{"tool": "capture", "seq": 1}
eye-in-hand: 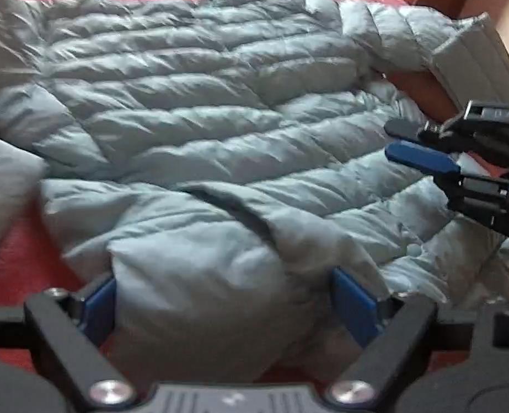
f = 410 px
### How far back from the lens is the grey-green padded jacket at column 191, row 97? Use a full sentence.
The grey-green padded jacket at column 191, row 97 sits about 30.7cm away.

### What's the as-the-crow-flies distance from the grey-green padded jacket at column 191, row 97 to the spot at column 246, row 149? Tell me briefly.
~6.8cm

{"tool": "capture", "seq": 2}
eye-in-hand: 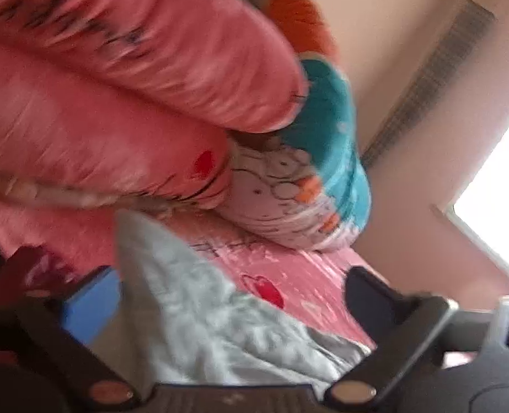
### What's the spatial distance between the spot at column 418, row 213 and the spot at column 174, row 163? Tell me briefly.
The distance is about 204.5cm.

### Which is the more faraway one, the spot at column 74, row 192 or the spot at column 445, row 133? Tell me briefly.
I think the spot at column 445, row 133.

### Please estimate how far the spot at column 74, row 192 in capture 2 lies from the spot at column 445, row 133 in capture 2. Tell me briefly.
It's about 220.5cm.

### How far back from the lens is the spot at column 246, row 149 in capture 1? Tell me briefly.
About 27.7cm.

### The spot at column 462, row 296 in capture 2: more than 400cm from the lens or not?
Nope.

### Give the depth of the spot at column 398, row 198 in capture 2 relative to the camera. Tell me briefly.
Somewhere near 230.2cm.

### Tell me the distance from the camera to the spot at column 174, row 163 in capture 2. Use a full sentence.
The spot at column 174, row 163 in capture 2 sits about 50.6cm away.

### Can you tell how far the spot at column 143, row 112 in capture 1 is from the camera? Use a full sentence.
The spot at column 143, row 112 in capture 1 sits about 27.1cm away.

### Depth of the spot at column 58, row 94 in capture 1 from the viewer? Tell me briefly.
Around 26.8cm.

